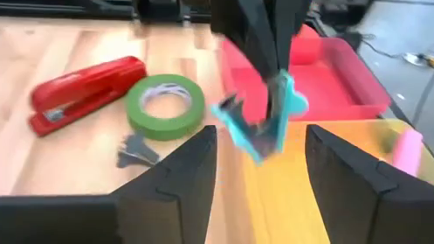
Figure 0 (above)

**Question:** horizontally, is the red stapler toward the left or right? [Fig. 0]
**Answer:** left

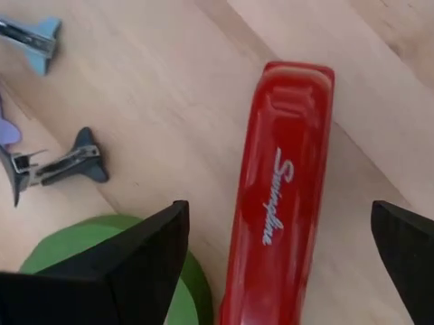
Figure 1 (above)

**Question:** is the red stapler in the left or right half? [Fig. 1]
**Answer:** right

